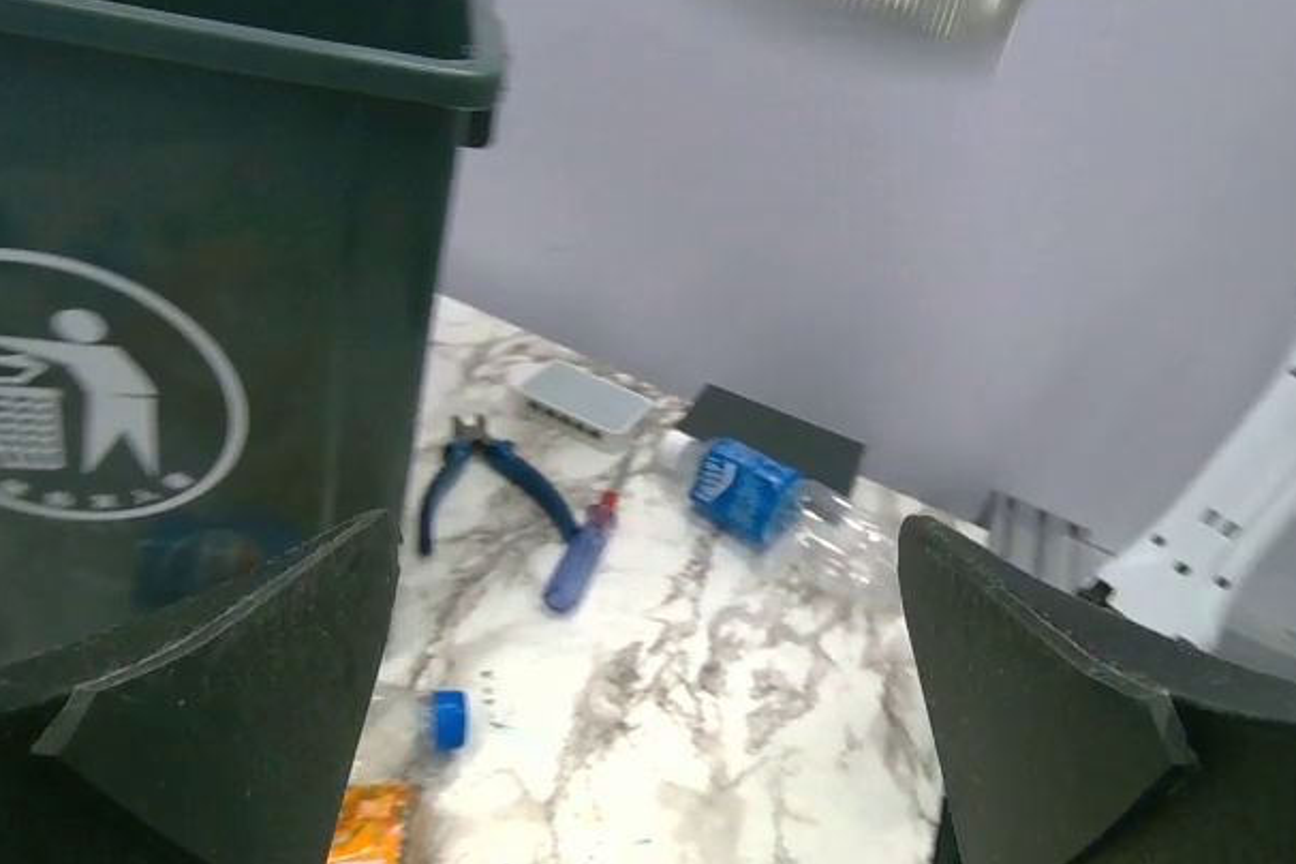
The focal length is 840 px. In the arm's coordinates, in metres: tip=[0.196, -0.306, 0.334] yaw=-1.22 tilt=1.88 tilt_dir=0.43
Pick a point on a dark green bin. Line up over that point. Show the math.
Dark green bin: pixel (242, 97)
Where the gripper would land: below the image
Gap right in the image: about -0.143 m
Gap up in the image: about 0.167 m
Image right, in the arm's axes = (cos(yaw), sin(yaw)) = (cos(-1.22), sin(-1.22)) = (0.344, -0.939)
Image up, in the arm's axes = (-sin(yaw), cos(yaw)) = (0.939, 0.344)
Move = gap right * image right + gap up * image up = -0.143 * (0.344, -0.939) + 0.167 * (0.939, 0.344) = (0.108, 0.192) m
Target = tip + move = (0.196, -0.306) + (0.108, 0.192) = (0.304, -0.114) m
Length of the move = sqrt(0.108^2 + 0.192^2) = 0.220 m
Lined up to begin with (within 0.02 m)? 0.220 >= 0.02, so no
